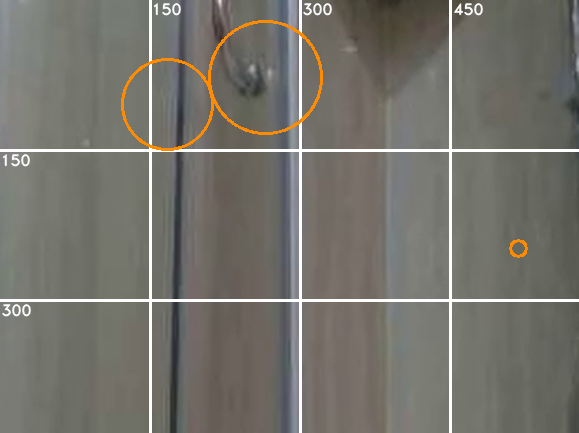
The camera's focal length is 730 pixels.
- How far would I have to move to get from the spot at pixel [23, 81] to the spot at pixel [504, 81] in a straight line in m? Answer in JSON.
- {"estimate_m": 0.81}
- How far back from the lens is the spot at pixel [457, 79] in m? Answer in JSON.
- {"estimate_m": 1.33}
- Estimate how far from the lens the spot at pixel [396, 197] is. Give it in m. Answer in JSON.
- {"estimate_m": 1.37}
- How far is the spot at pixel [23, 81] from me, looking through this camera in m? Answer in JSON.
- {"estimate_m": 0.78}
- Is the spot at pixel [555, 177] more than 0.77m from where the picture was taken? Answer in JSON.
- {"estimate": true}
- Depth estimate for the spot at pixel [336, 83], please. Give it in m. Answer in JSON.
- {"estimate_m": 1.30}
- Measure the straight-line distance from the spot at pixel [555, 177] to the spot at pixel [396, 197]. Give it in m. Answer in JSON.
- {"estimate_m": 0.27}
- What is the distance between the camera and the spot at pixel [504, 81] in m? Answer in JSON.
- {"estimate_m": 1.27}
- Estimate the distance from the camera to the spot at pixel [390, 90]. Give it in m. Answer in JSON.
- {"estimate_m": 1.40}
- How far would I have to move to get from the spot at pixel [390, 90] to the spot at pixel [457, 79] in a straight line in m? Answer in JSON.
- {"estimate_m": 0.13}
